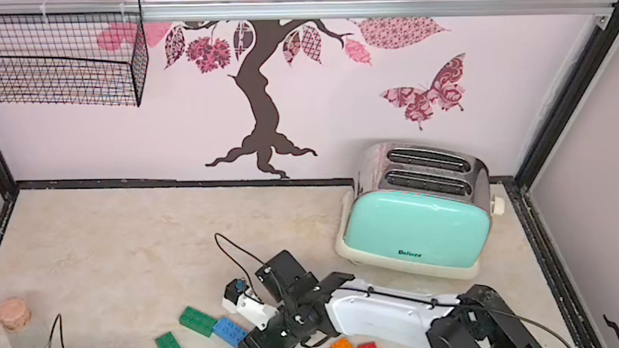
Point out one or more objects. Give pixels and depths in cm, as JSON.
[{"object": "black wire basket", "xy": [85, 63], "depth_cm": 83.2}, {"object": "mint green toaster", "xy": [423, 210], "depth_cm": 95.7}]
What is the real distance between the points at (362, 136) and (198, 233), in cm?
42.6
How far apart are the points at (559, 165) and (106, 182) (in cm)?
101.8
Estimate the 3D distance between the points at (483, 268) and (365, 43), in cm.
49.3
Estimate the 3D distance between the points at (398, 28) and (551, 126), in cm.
41.0
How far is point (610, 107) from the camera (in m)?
1.071
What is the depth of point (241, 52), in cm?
104.6
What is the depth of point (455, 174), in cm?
99.5
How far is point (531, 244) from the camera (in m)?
1.140
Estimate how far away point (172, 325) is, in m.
1.001
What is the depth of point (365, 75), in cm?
108.4
